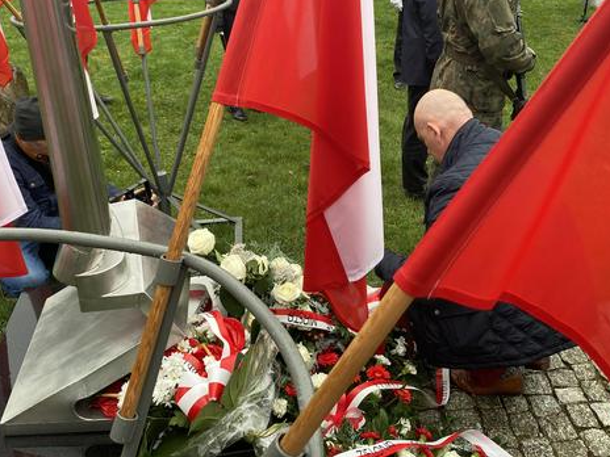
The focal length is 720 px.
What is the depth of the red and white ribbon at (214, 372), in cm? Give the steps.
Edges: (234, 317), (187, 419)
Actual size ≈ 38.0 cm
Apparent size = √((234 - 187)² + (419 - 317)²) = 112 px
Depth = focal length · actual size / apparent size = 720 · 38.0 / 112 = 244.3 cm
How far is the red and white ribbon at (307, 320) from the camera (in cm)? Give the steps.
Edges: (274, 315), (334, 325)
Actual size ≈ 24.4 cm
Apparent size = √((334 - 274)² + (325 - 315)²) = 61 px
Depth = focal length · actual size / apparent size = 720 · 24.4 / 61 = 288.0 cm
